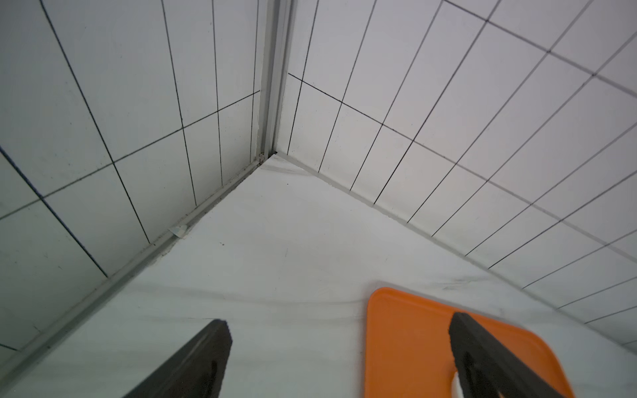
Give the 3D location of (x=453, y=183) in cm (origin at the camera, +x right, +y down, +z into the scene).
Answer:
(23.3, -2.4, 39.9)

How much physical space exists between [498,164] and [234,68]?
0.436 meters

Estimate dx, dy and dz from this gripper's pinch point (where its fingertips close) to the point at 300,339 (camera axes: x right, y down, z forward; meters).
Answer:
(-0.027, 0.105, 0.166)

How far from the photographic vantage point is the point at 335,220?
405 mm

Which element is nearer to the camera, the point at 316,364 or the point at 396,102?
the point at 316,364

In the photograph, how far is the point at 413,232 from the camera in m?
0.455

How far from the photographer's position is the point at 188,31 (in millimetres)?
260

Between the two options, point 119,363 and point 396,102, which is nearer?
point 119,363

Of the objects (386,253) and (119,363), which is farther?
(386,253)

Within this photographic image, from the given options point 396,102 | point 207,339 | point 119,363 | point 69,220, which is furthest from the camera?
point 396,102

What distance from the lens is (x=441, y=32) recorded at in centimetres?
30.0

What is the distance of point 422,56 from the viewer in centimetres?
32.1

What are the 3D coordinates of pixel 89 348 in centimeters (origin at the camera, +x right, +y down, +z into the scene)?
(-21.4, 12.9, 20.3)

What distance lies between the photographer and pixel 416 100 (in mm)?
354

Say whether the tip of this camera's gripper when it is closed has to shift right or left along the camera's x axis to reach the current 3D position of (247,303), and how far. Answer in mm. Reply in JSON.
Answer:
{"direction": "left", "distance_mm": 91}

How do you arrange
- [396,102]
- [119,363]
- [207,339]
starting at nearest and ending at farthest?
[207,339] < [119,363] < [396,102]

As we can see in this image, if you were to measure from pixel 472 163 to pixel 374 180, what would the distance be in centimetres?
16.9

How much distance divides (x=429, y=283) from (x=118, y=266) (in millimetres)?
457

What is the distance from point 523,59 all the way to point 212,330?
0.417 metres

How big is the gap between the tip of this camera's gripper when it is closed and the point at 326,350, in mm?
204

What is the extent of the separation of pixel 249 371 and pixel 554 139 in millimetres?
480

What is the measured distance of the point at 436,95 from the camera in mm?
339

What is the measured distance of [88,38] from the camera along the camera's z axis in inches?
7.37

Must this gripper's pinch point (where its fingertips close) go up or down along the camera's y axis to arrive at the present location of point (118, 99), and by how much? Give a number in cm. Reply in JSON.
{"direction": "up", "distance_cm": 14.5}

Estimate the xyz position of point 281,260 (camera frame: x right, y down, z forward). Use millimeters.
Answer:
(-59, 83, 318)

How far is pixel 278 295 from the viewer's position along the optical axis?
28.5 centimetres

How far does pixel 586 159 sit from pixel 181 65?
55.8cm
